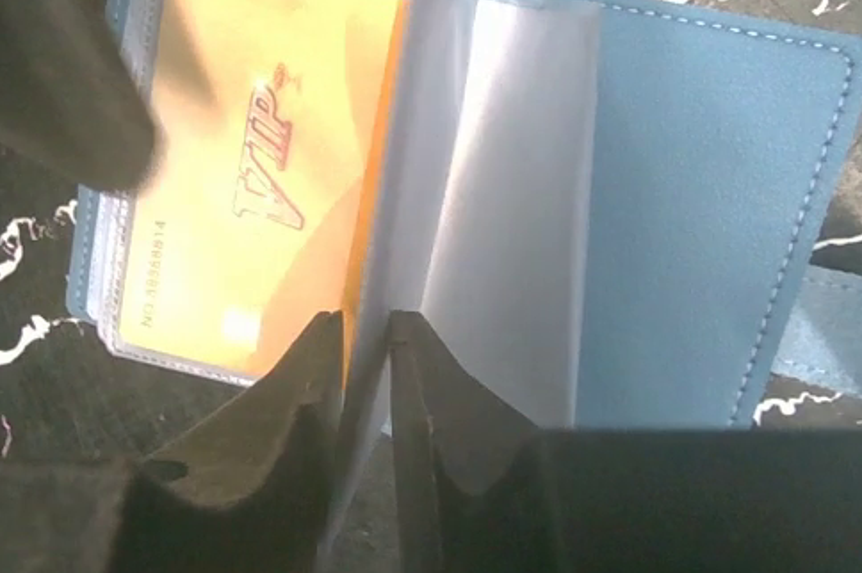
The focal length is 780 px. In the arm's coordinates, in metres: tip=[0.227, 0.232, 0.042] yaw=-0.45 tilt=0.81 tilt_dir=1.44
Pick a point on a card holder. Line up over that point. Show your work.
Card holder: at (681, 187)
Where the gripper would land: (352, 306)
Error right in the picture ≈ 0.063 m
Error up in the picture ≈ 0.025 m
Picture right, in the arm's axes = (cos(yaw), sin(yaw)) = (cos(-0.45), sin(-0.45)) = (0.900, -0.435)
Picture up, in the arm's axes = (-sin(yaw), cos(yaw)) = (0.435, 0.900)
Move = error right * picture right + error up * picture up = 0.063 * (0.900, -0.435) + 0.025 * (0.435, 0.900) = (0.068, -0.005) m
New position = tip + move = (0.227, 0.232) + (0.068, -0.005) = (0.295, 0.227) m
Length of the move = sqrt(0.068^2 + (-0.005)^2) = 0.068 m
Lined up already (within 0.02 m)? 0.068 >= 0.02, so no
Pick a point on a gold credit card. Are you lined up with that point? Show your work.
Gold credit card: at (276, 36)
Where the gripper would land: (352, 306)
Error right in the picture ≈ -0.015 m
Error up in the picture ≈ 0.055 m
Picture right, in the arm's axes = (cos(yaw), sin(yaw)) = (cos(-0.45), sin(-0.45)) = (0.900, -0.435)
Picture up, in the arm's axes = (-sin(yaw), cos(yaw)) = (0.435, 0.900)
Move = error right * picture right + error up * picture up = -0.015 * (0.900, -0.435) + 0.055 * (0.435, 0.900) = (0.010, 0.056) m
New position = tip + move = (0.227, 0.232) + (0.010, 0.056) = (0.237, 0.288) m
Length of the move = sqrt(0.010^2 + 0.056^2) = 0.057 m
Lined up (within 0.02 m)? 0.057 >= 0.02, so no
